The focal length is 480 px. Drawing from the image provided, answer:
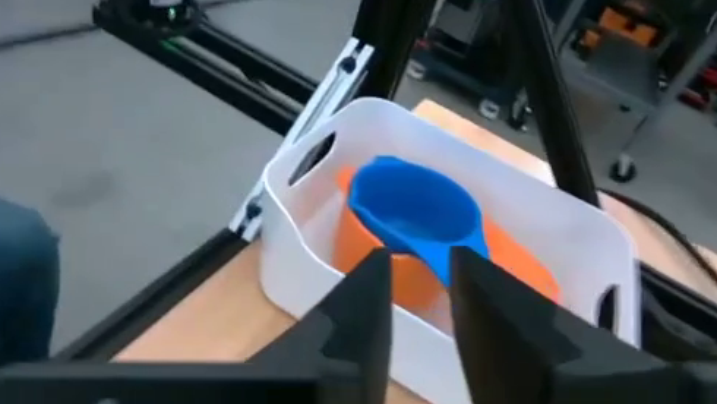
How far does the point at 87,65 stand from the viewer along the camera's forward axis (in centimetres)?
190.9

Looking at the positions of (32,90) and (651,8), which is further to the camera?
(651,8)

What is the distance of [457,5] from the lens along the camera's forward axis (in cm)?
218.7

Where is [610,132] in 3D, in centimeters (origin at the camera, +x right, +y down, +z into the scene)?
(136.6, -37.6, 249.1)

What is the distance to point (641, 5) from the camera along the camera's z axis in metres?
2.831

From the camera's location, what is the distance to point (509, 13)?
261 millimetres

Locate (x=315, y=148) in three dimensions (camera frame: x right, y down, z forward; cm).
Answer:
(-2.5, -3.2, 27.9)

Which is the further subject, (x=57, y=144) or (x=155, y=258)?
(x=57, y=144)

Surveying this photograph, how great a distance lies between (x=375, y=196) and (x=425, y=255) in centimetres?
5.6

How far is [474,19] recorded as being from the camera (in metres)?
2.178

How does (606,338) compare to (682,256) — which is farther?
(682,256)

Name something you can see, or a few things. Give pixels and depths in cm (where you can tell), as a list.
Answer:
- orange cup [524,270]
- blue cup [406,211]: 28.4 cm

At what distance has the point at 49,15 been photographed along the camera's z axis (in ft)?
6.980

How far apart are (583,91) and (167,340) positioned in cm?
306.2

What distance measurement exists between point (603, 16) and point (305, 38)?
77.05 inches

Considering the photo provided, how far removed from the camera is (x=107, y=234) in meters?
1.333

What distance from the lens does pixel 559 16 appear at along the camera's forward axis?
209.0 centimetres

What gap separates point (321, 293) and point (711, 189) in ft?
9.281
